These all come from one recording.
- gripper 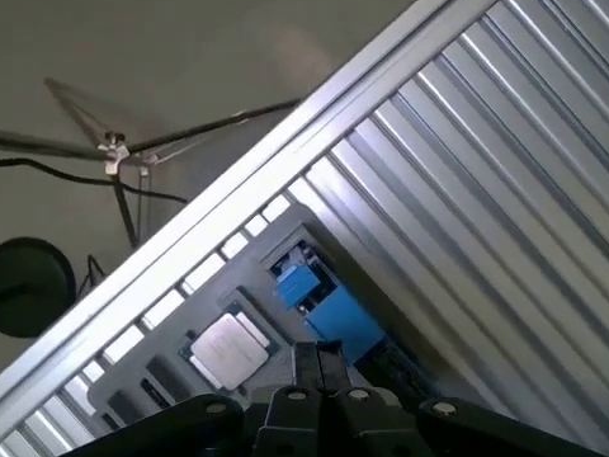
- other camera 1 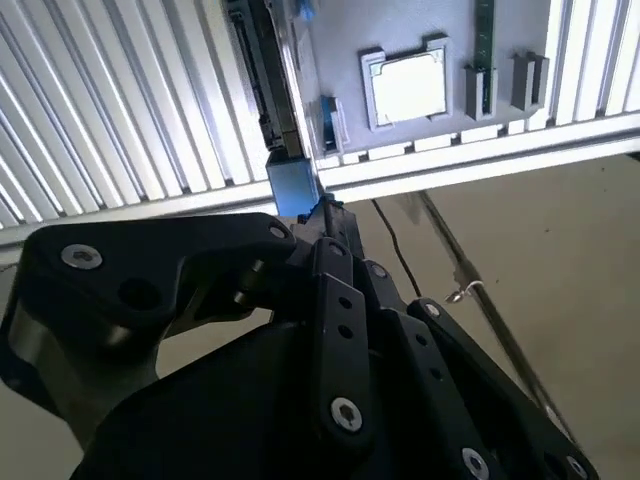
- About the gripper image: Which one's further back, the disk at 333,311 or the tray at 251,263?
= tray
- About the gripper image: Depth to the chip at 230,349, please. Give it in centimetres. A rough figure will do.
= 34
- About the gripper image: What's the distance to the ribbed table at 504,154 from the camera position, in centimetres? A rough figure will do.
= 36
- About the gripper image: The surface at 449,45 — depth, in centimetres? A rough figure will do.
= 36
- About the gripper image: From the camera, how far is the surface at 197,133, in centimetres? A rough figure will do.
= 118
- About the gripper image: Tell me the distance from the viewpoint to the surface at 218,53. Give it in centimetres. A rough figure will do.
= 118
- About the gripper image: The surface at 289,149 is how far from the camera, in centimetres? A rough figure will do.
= 36
